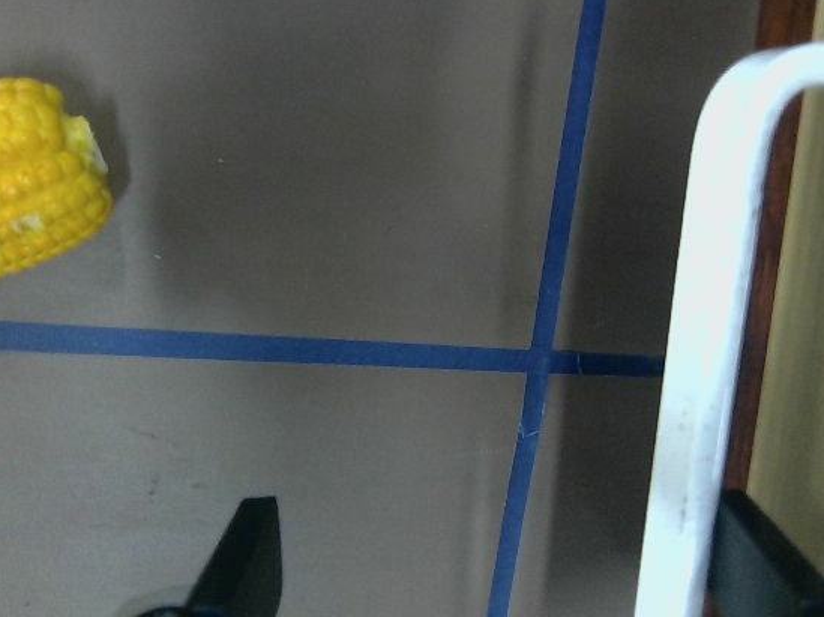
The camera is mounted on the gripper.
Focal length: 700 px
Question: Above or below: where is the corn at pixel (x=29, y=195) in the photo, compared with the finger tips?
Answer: above

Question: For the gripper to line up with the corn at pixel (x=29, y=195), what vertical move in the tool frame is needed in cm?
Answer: up by 7.1

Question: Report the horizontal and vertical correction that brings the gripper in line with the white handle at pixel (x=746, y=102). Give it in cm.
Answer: right by 5.0; up by 9.0

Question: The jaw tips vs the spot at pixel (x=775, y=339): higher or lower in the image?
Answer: lower

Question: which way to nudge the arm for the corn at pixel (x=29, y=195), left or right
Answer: left

